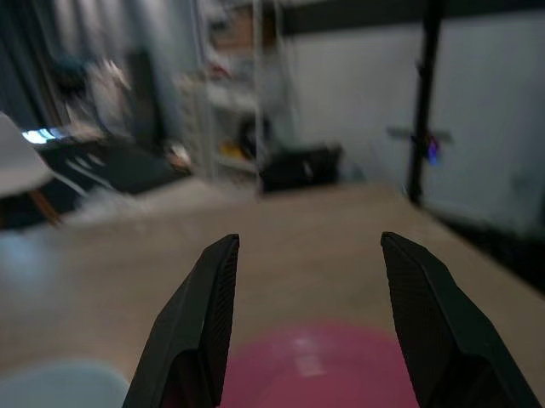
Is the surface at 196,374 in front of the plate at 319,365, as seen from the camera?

Yes

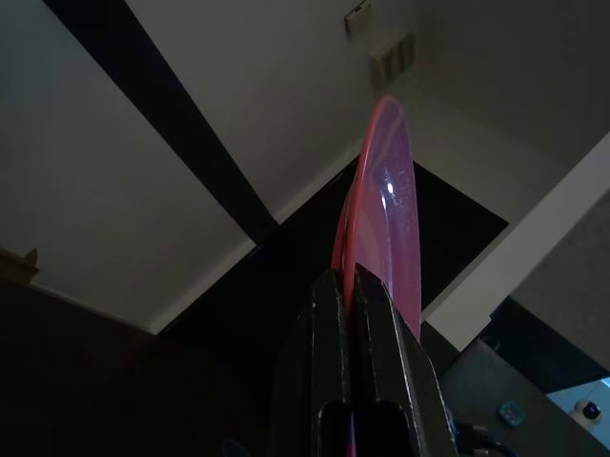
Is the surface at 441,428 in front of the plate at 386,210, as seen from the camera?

Yes

